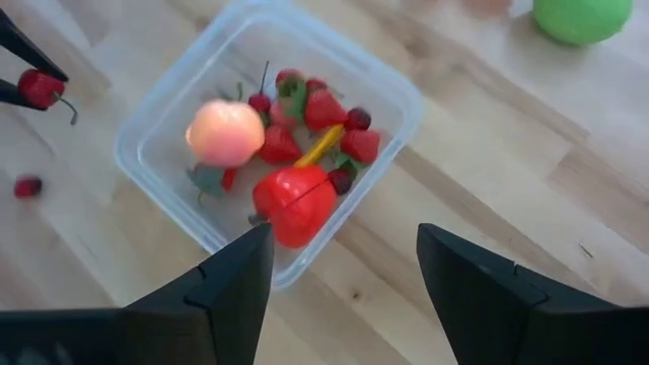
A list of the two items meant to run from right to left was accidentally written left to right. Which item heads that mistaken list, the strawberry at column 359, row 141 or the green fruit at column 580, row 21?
the strawberry
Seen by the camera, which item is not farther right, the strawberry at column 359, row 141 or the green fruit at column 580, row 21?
the strawberry
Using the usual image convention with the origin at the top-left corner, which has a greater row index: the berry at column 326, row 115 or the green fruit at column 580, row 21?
the berry
